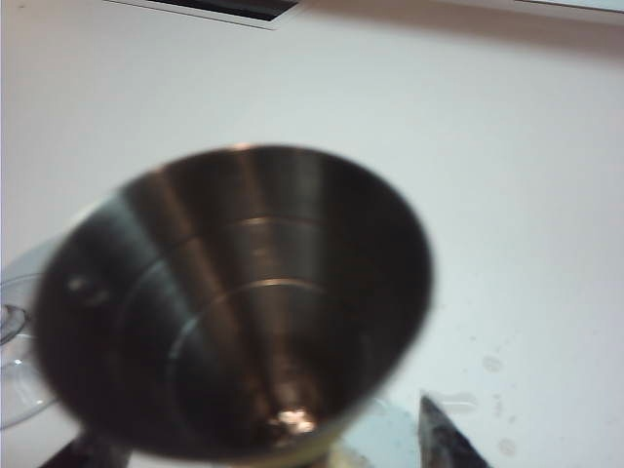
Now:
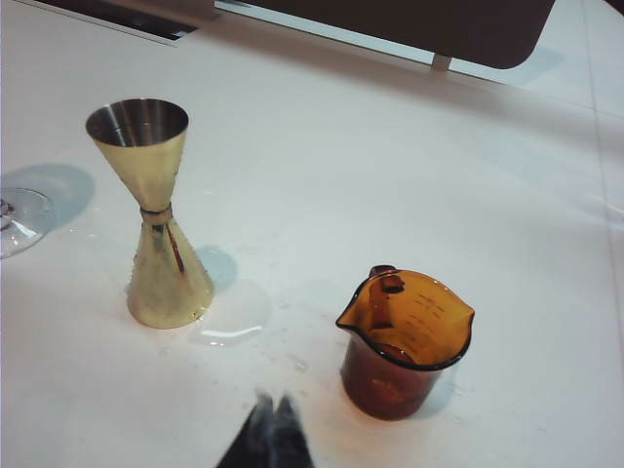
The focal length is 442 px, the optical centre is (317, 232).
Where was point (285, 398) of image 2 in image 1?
out of view
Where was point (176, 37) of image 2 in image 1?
[272, 17]
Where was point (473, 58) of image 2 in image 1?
out of view
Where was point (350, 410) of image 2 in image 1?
out of view
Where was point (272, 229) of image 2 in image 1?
[483, 346]
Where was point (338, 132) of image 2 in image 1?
[542, 132]
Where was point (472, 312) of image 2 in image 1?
out of view
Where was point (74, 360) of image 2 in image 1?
out of view
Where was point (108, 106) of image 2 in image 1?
[129, 187]
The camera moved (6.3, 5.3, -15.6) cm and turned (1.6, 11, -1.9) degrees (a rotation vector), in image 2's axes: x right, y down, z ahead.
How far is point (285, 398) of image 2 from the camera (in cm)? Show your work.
Match in image 1: out of view, so can't triangulate
Estimated depth ≈ 24.2 cm
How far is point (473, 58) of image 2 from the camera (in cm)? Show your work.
Match in image 1: out of view, so can't triangulate
Estimated depth ≈ 55.8 cm
